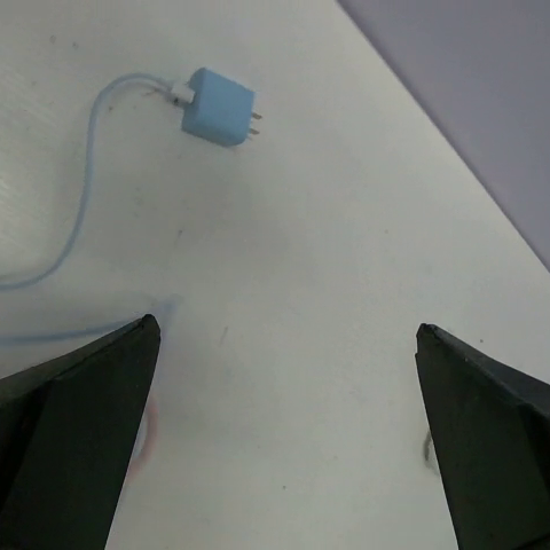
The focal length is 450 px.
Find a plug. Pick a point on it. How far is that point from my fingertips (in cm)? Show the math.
Where the fingertips would meet: pixel (286, 331), depth ≈ 14.9 cm
Plug: pixel (218, 117), depth ≈ 31.8 cm
Ahead = object depth − fingertip depth = 31.8 − 14.9 = 16.9 cm
Right of the fingertips ≈ -5.5 cm
Down from the fingertips ≈ -13.2 cm
Distance = √(ahead² + right² + down²) = √(16.9² + (-5.5)² + (-13.2)²) = 22.1 cm
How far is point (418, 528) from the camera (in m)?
0.55
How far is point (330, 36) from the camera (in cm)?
40.5
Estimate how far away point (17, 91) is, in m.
0.27
